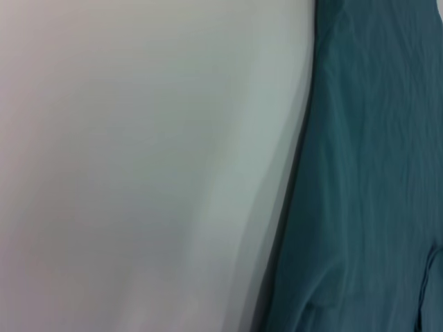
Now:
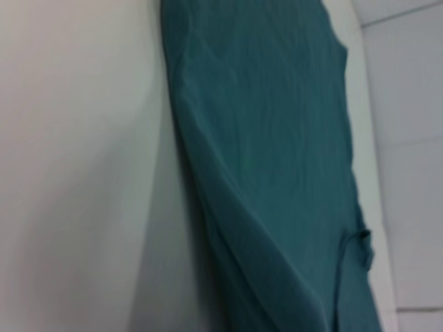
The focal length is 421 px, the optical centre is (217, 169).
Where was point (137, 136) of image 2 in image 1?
[288, 116]
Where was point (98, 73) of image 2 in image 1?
[269, 55]
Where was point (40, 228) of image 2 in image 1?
[224, 174]
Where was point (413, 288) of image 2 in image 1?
out of view
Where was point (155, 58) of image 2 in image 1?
[307, 50]
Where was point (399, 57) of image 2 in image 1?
out of view
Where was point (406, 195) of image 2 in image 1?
out of view
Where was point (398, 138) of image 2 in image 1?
out of view
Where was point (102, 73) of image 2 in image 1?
[271, 55]
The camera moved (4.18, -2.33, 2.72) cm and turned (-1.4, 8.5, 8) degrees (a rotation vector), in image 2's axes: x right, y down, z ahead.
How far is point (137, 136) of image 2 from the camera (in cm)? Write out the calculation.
In image 1: (288, 116)
Lens distortion: small
Corrected for the turn = (288, 116) rotated by (1.4, -8.5, -8) degrees = (217, 101)
Disparity in x = 217 - 137 = 80 px
Pixels from centre = 217 - 217 = 0 px
Depth = (focal length * move right - pixels from centre * move ahead) / disparity = (421 * 4.18 - 0 * 2.72) / 80 = (1759.78 - 0) / 80 = 1759.78 / 80 = 22.0 cm
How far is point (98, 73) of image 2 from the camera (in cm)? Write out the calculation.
In image 1: (269, 55)
Lens distortion: small
Corrected for the turn = (269, 55) rotated by (1.4, -8.5, -8) degrees = (190, 43)
Disparity in x = 190 - 98 = 92 px
Pixels from centre = 190 - 217 = -27 px
Depth = (focal length * move right - pixels from centre * move ahead) / disparity = (421 * 4.18 - (-27) * 2.72) / 92 = (1759.78 - (-73.44)) / 92 = 1833.22 / 92 = 19.9 cm
